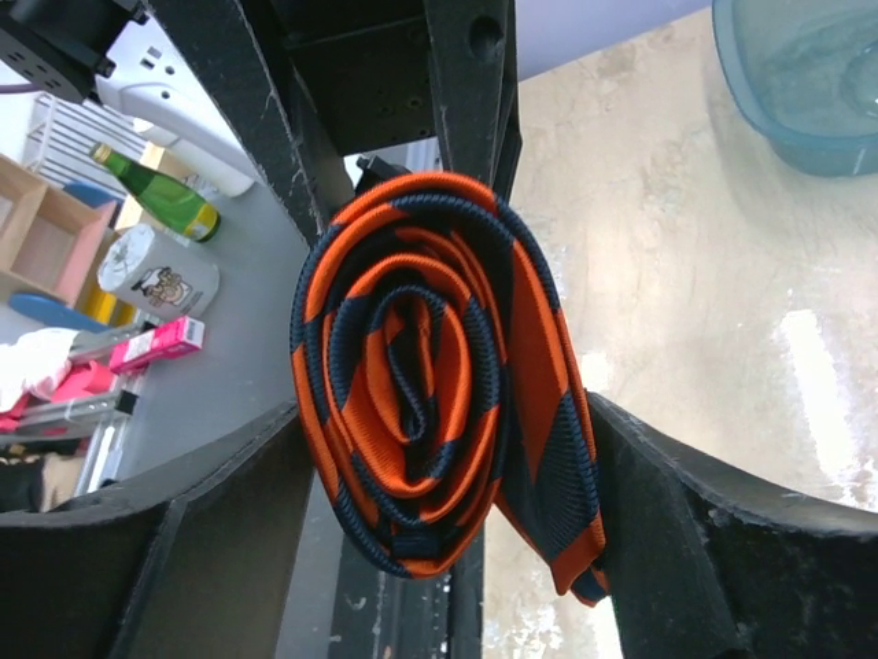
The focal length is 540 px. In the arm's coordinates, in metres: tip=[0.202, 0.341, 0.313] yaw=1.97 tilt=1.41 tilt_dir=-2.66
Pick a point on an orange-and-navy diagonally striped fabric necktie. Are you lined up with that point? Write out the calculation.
Orange-and-navy diagonally striped fabric necktie: pixel (443, 405)
Where the gripper would land if lowered straight down: (444, 402)
Offset right in the image ≈ 0.013 m
Offset up in the image ≈ -0.012 m
Image right, in the arm's axes = (cos(yaw), sin(yaw)) = (cos(1.97), sin(1.97)) = (-0.389, 0.921)
Image up, in the arm's axes = (-sin(yaw), cos(yaw)) = (-0.921, -0.389)
Move = offset right × image right + offset up × image up = 0.013 × (-0.389, 0.921) + (-0.012) × (-0.921, -0.389) = (0.006, 0.017) m
New position = tip + move = (0.202, 0.341) + (0.006, 0.017) = (0.208, 0.358) m
Length of the move = √(0.006² + 0.017²) = 0.018 m
Lined up (within 0.02 m)? 0.018 < 0.02, so yes
